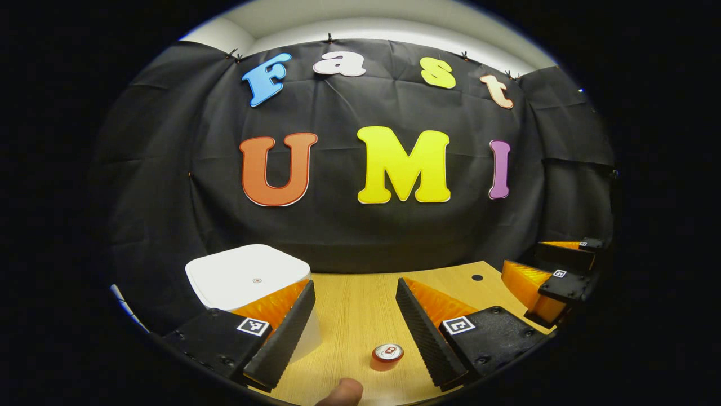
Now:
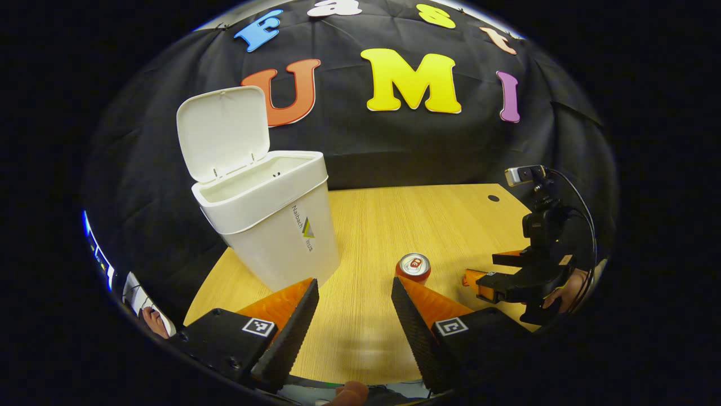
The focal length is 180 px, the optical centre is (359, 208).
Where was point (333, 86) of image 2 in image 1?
[327, 169]
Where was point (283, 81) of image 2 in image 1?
[279, 155]
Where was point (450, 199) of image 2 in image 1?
[433, 285]
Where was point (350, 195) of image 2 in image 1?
[335, 281]
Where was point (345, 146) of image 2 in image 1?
[333, 237]
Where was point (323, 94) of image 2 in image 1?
[316, 177]
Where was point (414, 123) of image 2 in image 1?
[402, 215]
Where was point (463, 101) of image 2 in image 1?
[453, 185]
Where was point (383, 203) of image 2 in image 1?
[367, 291]
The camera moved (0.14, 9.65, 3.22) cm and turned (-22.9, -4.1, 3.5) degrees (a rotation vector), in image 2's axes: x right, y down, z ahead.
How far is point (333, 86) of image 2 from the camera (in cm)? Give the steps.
In image 1: (327, 169)
Lens distortion: too large to triangulate
Depth ≈ 43.8 cm
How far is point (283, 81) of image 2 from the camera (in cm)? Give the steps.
In image 1: (279, 155)
Lens distortion: too large to triangulate
Depth ≈ 41.3 cm
